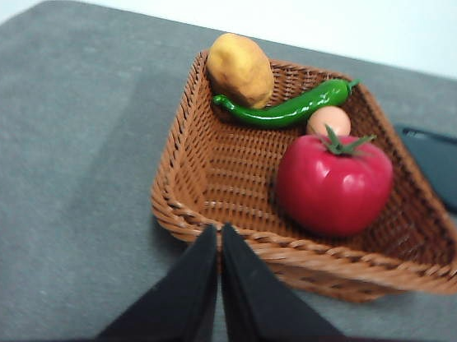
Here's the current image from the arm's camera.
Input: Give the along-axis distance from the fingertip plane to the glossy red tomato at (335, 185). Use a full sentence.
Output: Along the tool axis, the glossy red tomato at (335, 185) sits beyond the tool tip by 11.9 cm.
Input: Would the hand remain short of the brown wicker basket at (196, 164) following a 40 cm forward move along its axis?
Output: No.
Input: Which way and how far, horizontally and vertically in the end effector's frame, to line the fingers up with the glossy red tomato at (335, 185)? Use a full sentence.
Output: The in-plane displacement from the gripper axis to the glossy red tomato at (335, 185) amounts to 7.6 cm right and 4.2 cm down.
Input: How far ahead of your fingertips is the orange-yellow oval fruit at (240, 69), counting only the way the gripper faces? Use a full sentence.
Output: Ignoring sideways offset, the orange-yellow oval fruit at (240, 69) is ahead of the fingertips along the tool axis by 25.5 cm.
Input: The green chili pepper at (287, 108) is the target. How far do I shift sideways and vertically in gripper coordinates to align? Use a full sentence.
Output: The in-plane displacement from the gripper axis to the green chili pepper at (287, 108) amounts to 7.2 cm right and 3.2 cm down.
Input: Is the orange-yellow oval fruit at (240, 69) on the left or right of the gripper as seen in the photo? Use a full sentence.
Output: To center on the orange-yellow oval fruit at (240, 69), the arm must translate right.
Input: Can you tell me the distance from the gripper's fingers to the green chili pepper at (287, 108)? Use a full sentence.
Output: The gap from the gripper tips to the green chili pepper at (287, 108) is around 29.3 cm.
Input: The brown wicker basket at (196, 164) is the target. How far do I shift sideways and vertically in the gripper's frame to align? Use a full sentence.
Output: In the tool frame, pointing the fingers straight at the brown wicker basket at (196, 164) calls for a shift of 2.0 cm left and 4.7 cm down.
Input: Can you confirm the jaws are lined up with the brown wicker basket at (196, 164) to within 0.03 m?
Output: No.
